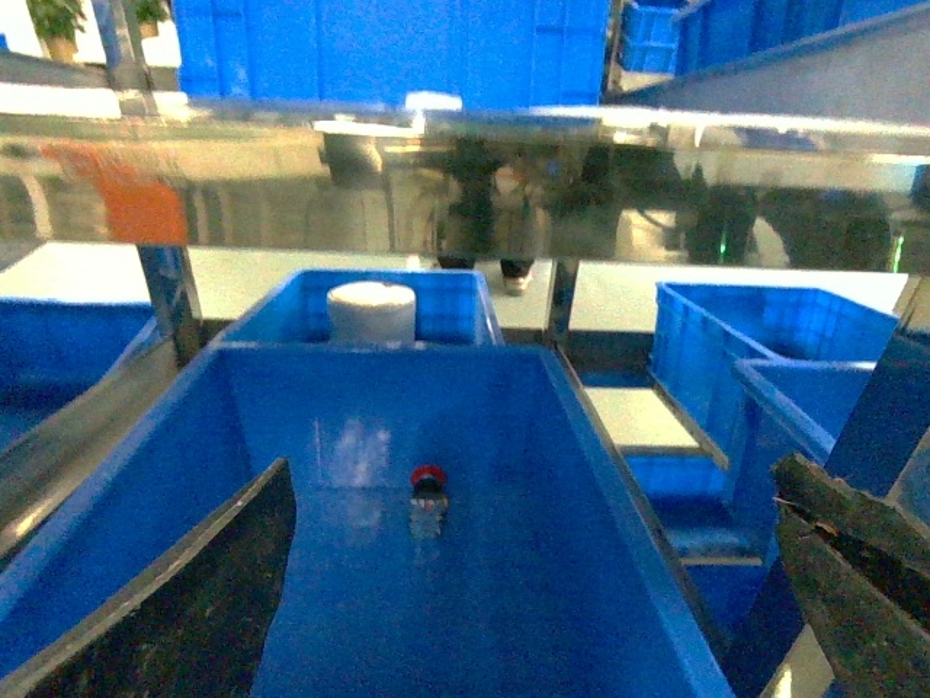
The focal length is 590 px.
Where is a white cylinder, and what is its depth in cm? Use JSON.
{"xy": [369, 311], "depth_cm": 89.3}
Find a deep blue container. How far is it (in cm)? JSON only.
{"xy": [509, 54], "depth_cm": 53.5}
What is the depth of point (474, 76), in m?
0.546
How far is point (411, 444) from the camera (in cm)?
64.0
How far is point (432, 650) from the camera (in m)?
0.477
